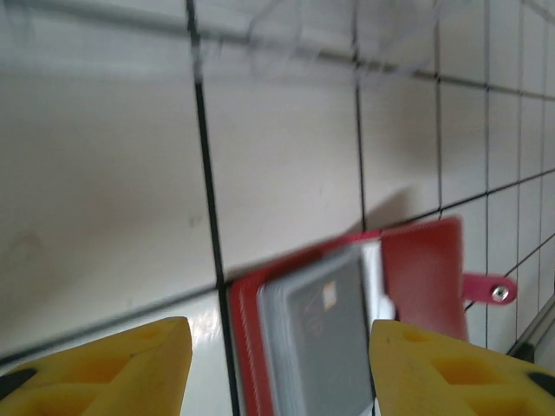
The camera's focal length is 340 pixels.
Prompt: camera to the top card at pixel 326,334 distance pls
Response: It's roughly 166 mm from the lens.

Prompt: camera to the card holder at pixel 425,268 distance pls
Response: It's roughly 206 mm from the lens.

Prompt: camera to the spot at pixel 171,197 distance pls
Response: It's roughly 127 mm from the lens.

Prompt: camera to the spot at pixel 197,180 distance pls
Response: It's roughly 133 mm from the lens.

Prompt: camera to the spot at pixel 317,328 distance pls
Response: It's roughly 161 mm from the lens.

